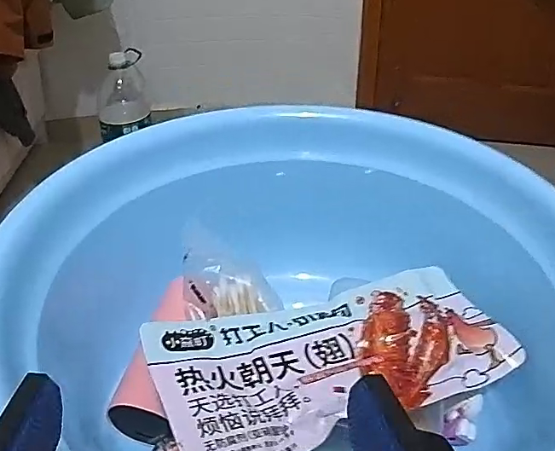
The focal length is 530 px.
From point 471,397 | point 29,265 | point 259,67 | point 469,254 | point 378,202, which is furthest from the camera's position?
point 259,67

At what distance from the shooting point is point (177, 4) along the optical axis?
4.711ft

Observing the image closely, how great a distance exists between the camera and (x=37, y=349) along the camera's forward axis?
0.174m

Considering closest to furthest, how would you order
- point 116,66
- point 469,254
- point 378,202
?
point 469,254, point 378,202, point 116,66

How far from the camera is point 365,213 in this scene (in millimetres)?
293

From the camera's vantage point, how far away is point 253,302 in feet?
0.780

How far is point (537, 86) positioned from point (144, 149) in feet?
5.669

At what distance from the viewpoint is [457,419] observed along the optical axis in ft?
0.714

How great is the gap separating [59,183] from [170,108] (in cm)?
148.2

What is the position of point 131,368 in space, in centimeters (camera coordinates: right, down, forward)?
(-6.5, 6.4, 22.3)

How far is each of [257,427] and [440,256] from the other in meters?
0.146

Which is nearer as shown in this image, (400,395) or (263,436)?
(263,436)

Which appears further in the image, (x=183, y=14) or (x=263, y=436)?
(x=183, y=14)

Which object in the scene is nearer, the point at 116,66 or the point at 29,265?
the point at 29,265

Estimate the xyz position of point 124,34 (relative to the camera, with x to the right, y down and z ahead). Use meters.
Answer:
(-0.453, -0.589, 1.477)

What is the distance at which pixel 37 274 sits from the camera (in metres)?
0.197

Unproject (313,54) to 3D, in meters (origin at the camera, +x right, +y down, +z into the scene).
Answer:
(0.120, -0.529, 1.565)

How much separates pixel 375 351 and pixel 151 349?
93mm

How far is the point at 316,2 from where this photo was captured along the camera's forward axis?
1.462 metres

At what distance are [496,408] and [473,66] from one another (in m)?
1.578

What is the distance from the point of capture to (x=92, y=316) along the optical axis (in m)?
0.224

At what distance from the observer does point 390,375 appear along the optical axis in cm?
20.2

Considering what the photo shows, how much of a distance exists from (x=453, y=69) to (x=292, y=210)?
4.888 feet
